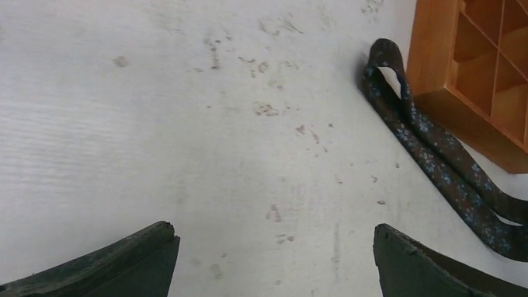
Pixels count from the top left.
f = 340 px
**Question:** How far left or right of the fingertips is the wooden tray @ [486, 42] (centimeters)? No need to be exact.
**Answer:** Right: 22 centimeters

**Question:** How much does the wrist need to advance for the fingertips to be even with the wooden tray (centimeters)? No need to be exact.
**Answer:** Approximately 27 centimeters

